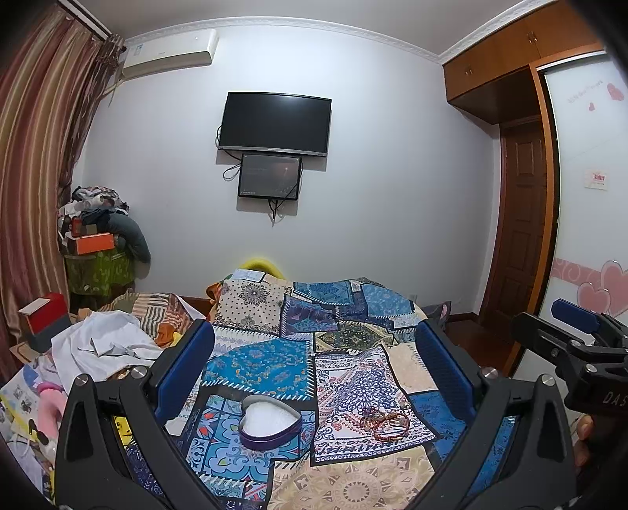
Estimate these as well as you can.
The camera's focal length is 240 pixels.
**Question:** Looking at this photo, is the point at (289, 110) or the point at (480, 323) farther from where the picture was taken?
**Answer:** point at (480, 323)

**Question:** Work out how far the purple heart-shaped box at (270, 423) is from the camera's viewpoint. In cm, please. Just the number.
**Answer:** 30.0

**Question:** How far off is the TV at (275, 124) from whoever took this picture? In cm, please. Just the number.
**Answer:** 142.8

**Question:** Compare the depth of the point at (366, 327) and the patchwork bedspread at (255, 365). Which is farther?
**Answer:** point at (366, 327)

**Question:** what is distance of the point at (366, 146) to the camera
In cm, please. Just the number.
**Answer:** 161.3

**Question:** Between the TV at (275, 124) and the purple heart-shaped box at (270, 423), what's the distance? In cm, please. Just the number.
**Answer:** 160.0

